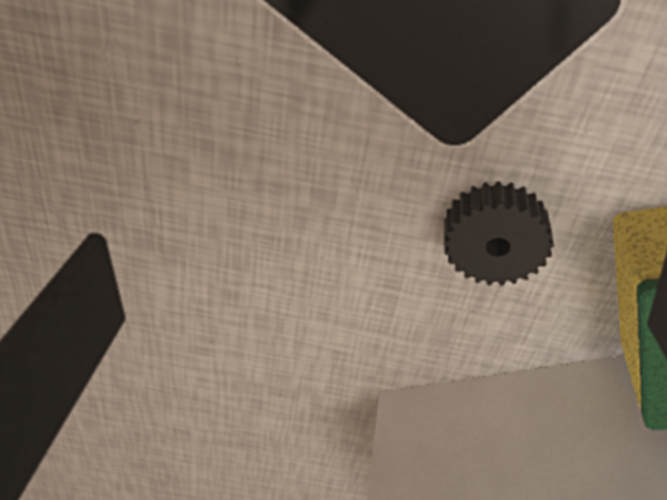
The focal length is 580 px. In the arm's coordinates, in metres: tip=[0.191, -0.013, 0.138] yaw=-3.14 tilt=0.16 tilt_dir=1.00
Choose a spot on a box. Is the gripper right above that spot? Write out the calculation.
Box: pixel (554, 494)
Spot straight below the gripper: (409, 106)
Error right in the image: about 0.056 m
Error up in the image: about -0.125 m
Image right, in the arm's axes = (cos(yaw), sin(yaw)) = (cos(-3.14), sin(-3.14)) = (-1.000, -0.002)
Image up, in the arm's axes = (-sin(yaw), cos(yaw)) = (0.002, -1.000)
Move = error right * image right + error up * image up = 0.056 * (-1.000, -0.002) + (-0.125) * (0.002, -1.000) = (-0.056, 0.125) m
New position = tip + move = (0.191, -0.013) + (-0.056, 0.125) = (0.135, 0.112) m
Distance to move = sqrt((-0.056)^2 + 0.125^2) = 0.137 m
Lined up (within 0.02 m)? 0.137 >= 0.02, so no
